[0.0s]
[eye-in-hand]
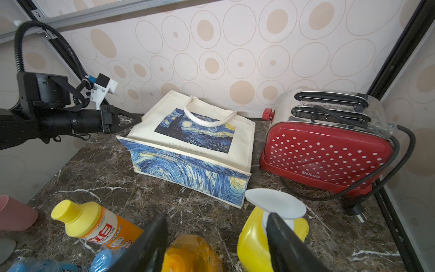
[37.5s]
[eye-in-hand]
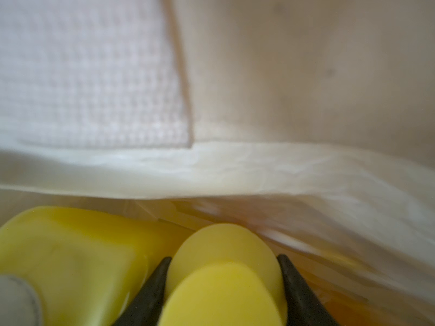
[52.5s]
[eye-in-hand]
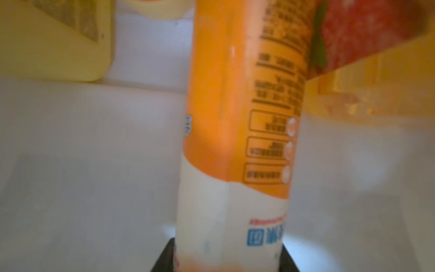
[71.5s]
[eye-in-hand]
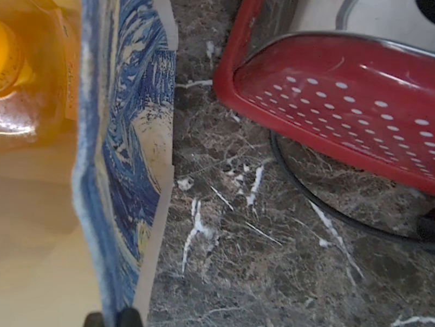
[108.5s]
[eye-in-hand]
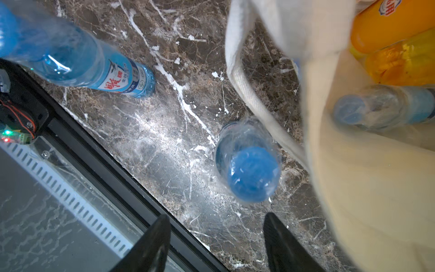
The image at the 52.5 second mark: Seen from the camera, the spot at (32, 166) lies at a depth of 12.8 cm.
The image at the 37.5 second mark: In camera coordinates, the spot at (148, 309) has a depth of 6.5 cm.
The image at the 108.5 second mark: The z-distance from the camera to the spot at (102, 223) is 28.1 cm.
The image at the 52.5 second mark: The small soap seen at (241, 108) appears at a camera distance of 5.6 cm.
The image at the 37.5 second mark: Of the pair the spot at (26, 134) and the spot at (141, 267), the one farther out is the spot at (141, 267).
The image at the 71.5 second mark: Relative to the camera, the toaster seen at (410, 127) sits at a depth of 26.2 cm.
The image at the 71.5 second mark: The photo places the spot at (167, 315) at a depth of 38.8 cm.
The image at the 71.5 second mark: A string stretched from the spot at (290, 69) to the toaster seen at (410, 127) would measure 7.6 cm.
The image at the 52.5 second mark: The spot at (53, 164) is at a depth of 12.8 cm.
